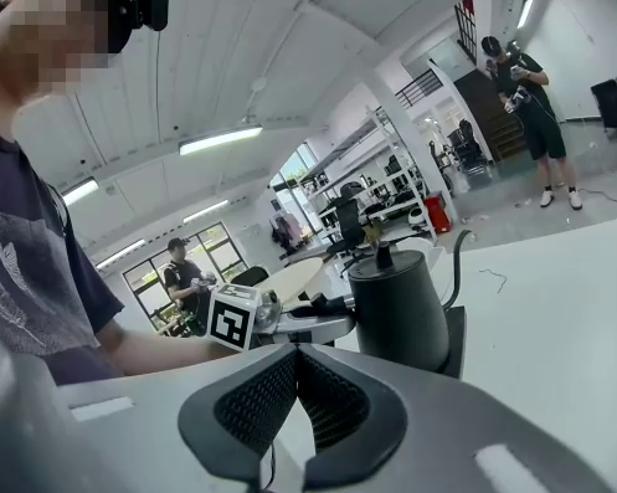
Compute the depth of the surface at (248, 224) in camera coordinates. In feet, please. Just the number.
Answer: 16
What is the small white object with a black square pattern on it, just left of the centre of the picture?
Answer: It is a white cube-shaped marker with a black-and-white printed code on its face.
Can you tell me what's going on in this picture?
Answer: A gripper's-eye view shows a dark grey kettle on a white table beside a person in a dark T-shirt, with two other people standing further back in a bright, white-walled room.
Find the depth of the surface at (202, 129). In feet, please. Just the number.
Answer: 7
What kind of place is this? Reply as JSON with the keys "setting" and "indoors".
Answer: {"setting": "large white workshop or lab space", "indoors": true}
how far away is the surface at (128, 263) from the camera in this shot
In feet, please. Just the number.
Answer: 11
